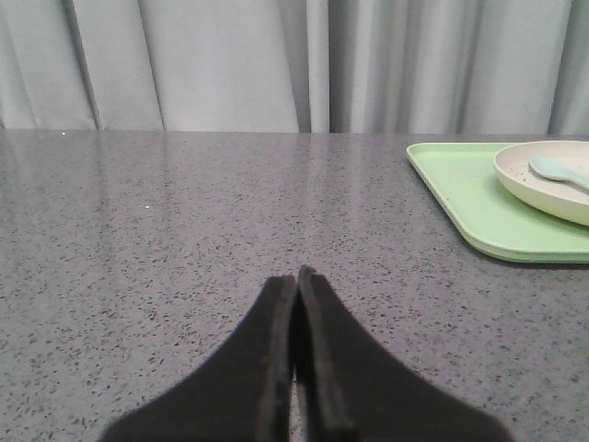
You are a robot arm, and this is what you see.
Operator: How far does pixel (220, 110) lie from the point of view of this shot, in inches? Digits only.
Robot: 25.2
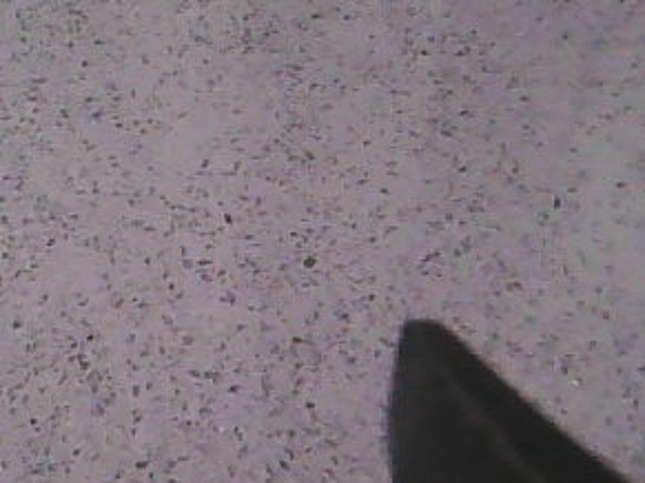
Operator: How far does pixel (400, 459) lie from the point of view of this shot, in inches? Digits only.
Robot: 4.5
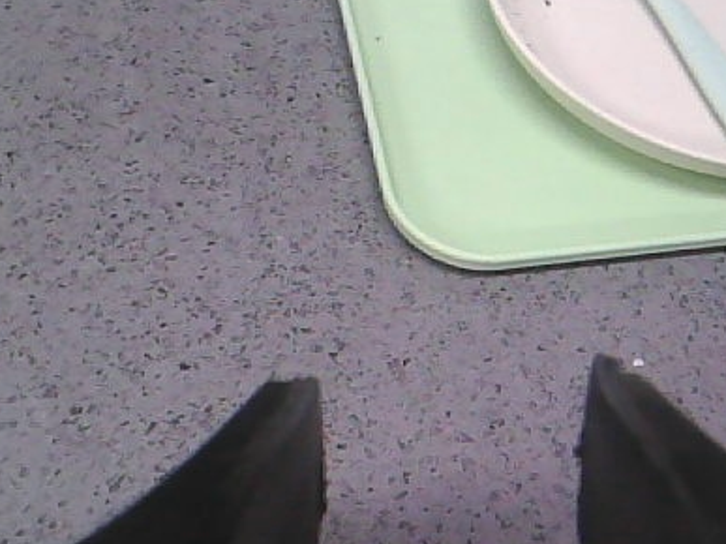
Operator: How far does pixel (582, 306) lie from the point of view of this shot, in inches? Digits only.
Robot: 12.2
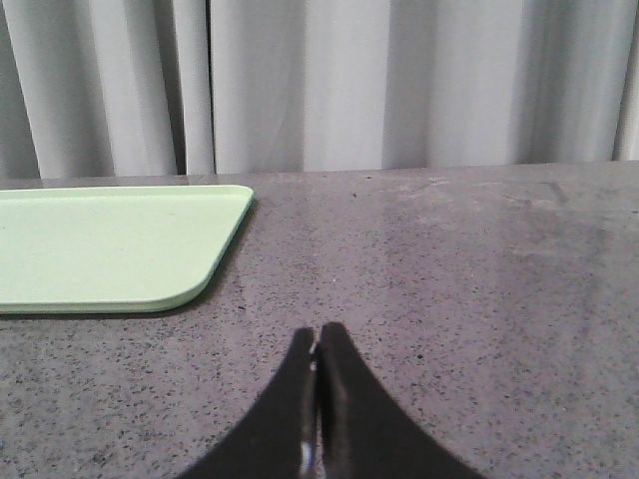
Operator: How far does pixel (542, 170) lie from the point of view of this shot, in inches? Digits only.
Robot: 24.7
